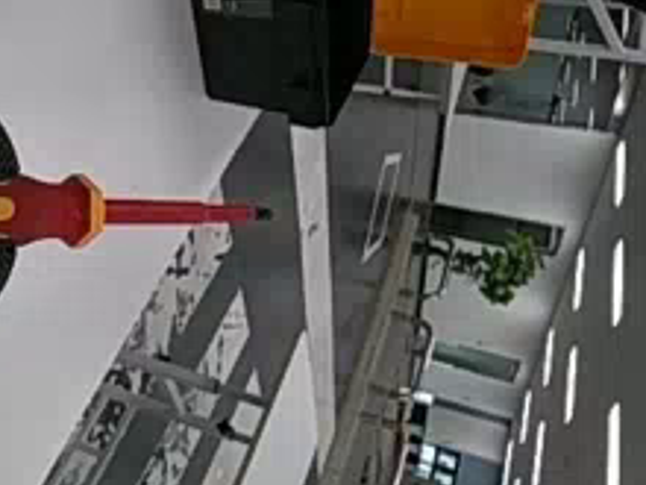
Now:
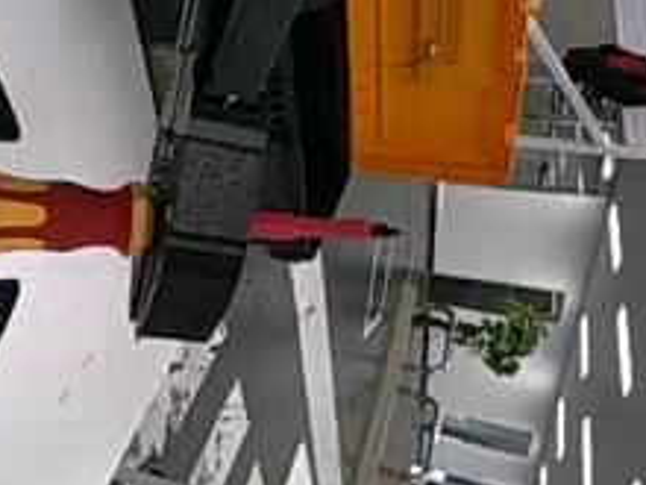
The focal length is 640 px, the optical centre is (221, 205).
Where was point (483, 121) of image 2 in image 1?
[500, 6]
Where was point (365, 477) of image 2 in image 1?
[357, 393]
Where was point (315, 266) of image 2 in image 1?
[320, 184]
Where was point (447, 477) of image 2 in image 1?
[435, 400]
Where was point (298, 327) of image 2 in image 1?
[300, 243]
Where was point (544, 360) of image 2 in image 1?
[538, 292]
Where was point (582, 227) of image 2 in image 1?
[589, 163]
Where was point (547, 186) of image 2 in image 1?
[557, 120]
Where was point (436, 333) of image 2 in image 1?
[434, 261]
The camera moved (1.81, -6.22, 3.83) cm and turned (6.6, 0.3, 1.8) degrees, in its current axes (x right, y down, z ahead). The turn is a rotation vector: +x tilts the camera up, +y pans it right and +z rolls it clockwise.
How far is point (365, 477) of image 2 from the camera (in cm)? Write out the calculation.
In image 1: (357, 393)
Lens distortion: small
Corrected for the turn = (357, 393) rotated by (-6.6, -0.3, -1.8) degrees = (366, 471)
Disparity in y = 471 − 477 = -6 px, too small to triangulate
Depth ≈ 666.1 cm
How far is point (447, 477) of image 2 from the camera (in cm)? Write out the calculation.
In image 1: (435, 400)
Lens distortion: small
Corrected for the turn = (435, 400) rotated by (-6.6, -0.3, -1.8) degrees = (448, 476)
Disparity in x = 448 − 447 = 1 px, too small to triangulate
Depth ≈ 1290.6 cm
